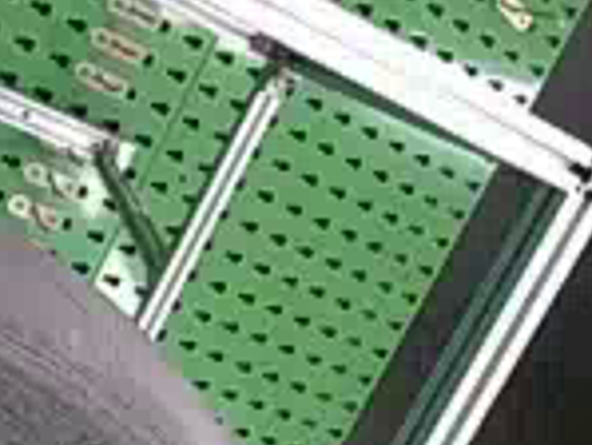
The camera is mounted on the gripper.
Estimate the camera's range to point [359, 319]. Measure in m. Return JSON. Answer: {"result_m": 1.37}
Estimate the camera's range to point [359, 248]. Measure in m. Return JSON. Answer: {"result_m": 1.33}
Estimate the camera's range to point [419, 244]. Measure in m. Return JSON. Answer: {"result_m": 1.37}
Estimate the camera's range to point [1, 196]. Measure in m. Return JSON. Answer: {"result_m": 1.11}
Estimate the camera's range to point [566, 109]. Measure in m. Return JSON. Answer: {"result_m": 1.47}
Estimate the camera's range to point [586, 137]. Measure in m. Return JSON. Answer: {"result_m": 1.50}
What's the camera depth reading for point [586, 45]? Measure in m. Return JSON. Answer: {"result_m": 1.45}
